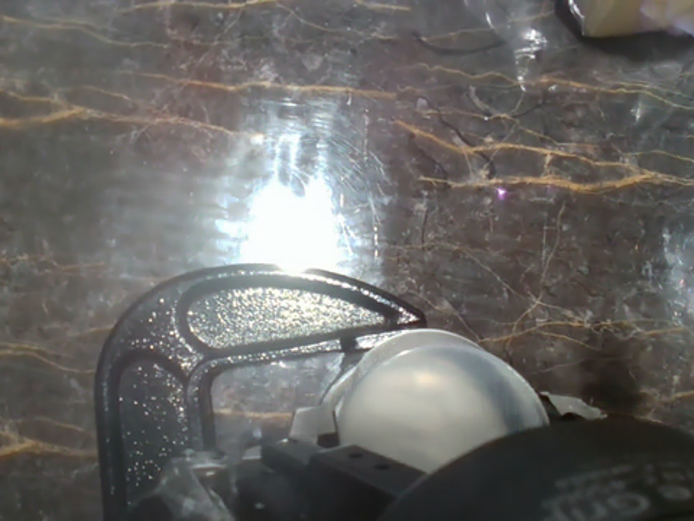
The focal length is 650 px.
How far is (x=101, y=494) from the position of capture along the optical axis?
0.275 m

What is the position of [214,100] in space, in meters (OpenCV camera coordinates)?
(-0.060, -0.072, 0.294)

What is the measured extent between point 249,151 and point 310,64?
4.9 centimetres

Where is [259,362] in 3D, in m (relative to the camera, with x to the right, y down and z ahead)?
(-0.036, 0.042, 0.271)

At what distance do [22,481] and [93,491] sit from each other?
0.030 m

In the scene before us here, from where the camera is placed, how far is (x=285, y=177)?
0.293 metres

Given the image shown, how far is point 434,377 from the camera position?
0.668ft

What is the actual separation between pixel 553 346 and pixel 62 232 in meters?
0.222

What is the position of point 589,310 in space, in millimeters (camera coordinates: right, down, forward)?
(107, 22, 295)

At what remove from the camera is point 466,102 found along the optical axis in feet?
0.987

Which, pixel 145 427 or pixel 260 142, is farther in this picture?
pixel 260 142

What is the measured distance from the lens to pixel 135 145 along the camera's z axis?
0.952 ft

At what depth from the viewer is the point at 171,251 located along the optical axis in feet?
0.941

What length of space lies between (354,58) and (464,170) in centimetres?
7.1

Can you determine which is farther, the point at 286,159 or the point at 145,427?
the point at 286,159

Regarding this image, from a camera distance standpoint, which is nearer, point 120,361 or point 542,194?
point 120,361

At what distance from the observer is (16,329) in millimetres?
280

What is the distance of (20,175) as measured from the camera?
28.6 cm

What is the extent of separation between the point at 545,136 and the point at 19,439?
0.874 feet

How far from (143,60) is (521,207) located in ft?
0.599

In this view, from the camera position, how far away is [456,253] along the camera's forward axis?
0.965 ft
